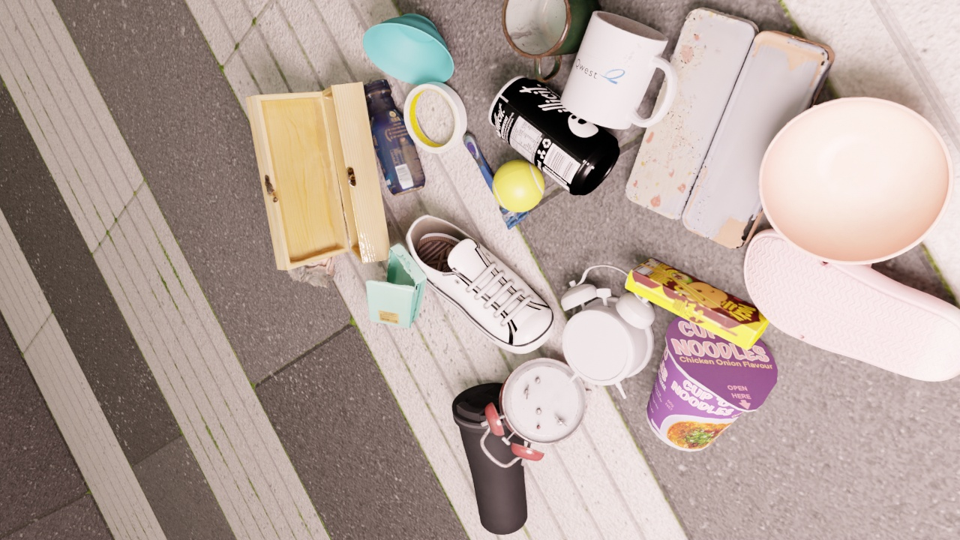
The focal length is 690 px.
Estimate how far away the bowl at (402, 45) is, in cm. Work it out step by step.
Opposite edges: (363, 49), (448, 49)
Actual size ~ 11.0 cm
Apparent size = 448 - 363 = 85 px
Depth = focal length * actual size / apparent size = 690 * 11.0 / 85 = 89.3 cm
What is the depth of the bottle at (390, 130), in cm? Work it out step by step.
Opposite edges: (373, 80), (409, 191)
Actual size ~ 16.4 cm
Apparent size = sqrt((409 - 373)**2 + (191 - 80)**2) = 117 px
Depth = focal length * actual size / apparent size = 690 * 16.4 / 117 = 96.7 cm
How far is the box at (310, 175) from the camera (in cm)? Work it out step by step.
Opposite edges: (332, 85), (365, 262)
Actual size ~ 26.3 cm
Apparent size = sqrt((365 - 332)**2 + (262 - 85)**2) = 180 px
Depth = focal length * actual size / apparent size = 690 * 26.3 / 180 = 100.8 cm
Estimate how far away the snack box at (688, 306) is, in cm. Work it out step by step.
Opposite edges: (631, 269), (762, 334)
Actual size ~ 16.2 cm
Apparent size = sqrt((762 - 631)**2 + (334 - 269)**2) = 146 px
Depth = focal length * actual size / apparent size = 690 * 16.2 / 146 = 76.6 cm
